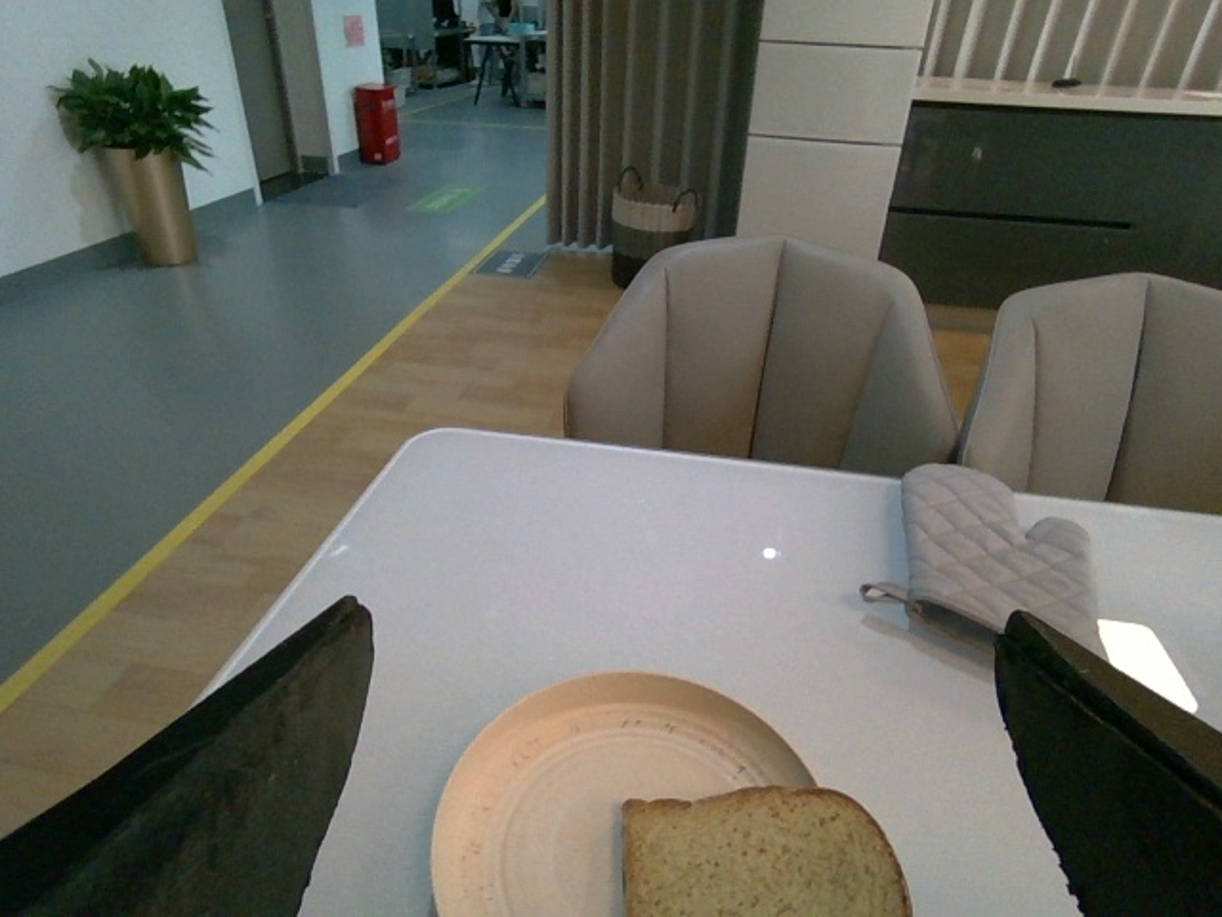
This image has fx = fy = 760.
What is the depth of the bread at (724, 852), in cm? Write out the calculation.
Real size ≈ 13.9 cm
Edges: (623, 852), (894, 852)
Apparent size = 894 - 623 = 271 px
Depth = focal length × real size / apparent size = 760 × 13.9 / 271 = 39.0 cm
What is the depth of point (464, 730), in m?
0.510
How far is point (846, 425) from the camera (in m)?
0.924
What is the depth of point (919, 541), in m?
0.661
